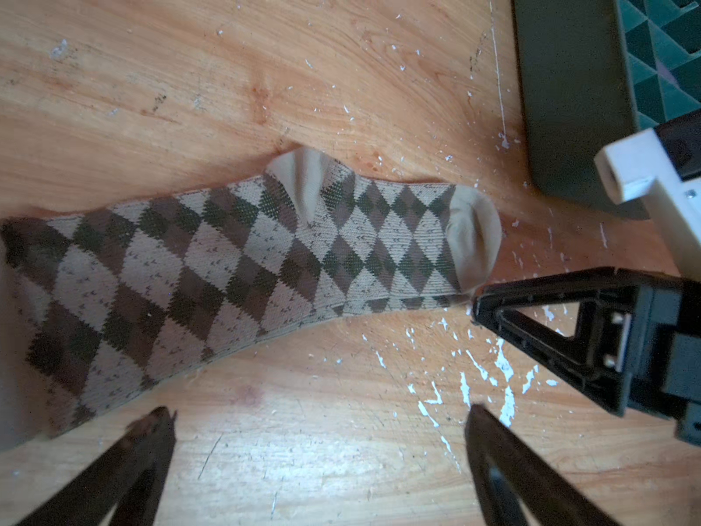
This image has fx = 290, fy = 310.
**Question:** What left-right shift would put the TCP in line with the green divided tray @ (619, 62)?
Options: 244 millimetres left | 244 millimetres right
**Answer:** 244 millimetres right

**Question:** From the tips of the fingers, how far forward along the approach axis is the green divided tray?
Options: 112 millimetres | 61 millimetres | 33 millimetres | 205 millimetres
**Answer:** 205 millimetres

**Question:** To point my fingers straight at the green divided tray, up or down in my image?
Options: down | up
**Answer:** up

